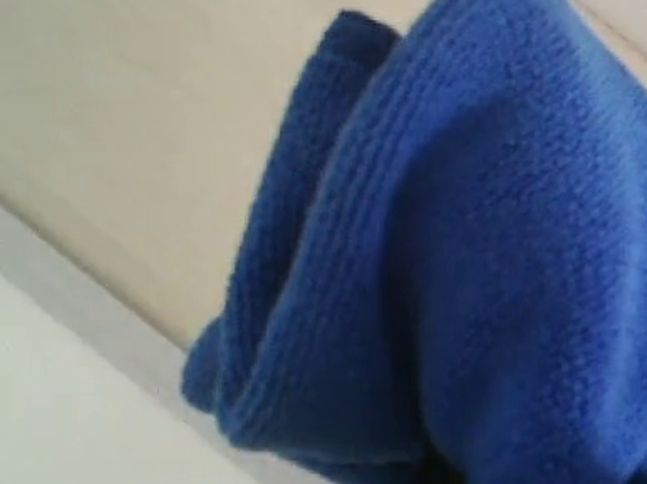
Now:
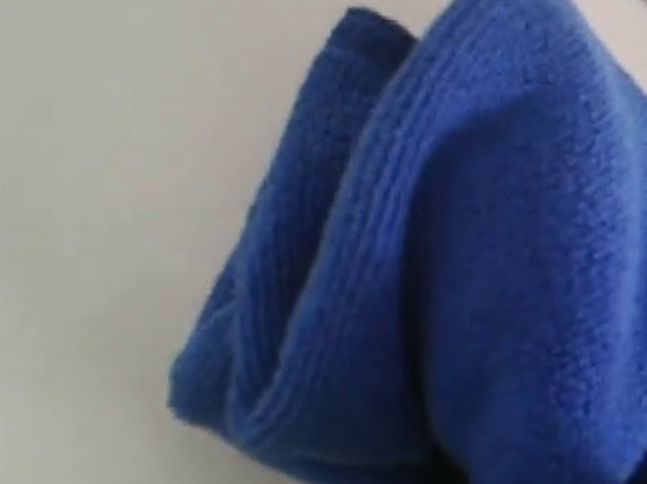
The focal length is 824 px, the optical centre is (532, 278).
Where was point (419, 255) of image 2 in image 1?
moved
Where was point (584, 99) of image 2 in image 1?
moved
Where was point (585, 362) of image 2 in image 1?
moved
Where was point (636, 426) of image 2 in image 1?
moved
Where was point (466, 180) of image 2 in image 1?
moved
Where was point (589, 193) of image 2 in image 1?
moved
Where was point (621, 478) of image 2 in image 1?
on the gripper
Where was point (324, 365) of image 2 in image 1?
moved
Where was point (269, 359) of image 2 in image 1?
moved
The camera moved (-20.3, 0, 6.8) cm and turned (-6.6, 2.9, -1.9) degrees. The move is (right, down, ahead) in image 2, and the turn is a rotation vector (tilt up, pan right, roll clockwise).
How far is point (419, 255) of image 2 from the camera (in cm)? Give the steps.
Match in image 1: it moved, so can't triangulate
Depth by eye ≈ 10.8 cm
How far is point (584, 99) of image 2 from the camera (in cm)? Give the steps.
Match in image 1: it moved, so can't triangulate
Depth by eye ≈ 10.8 cm
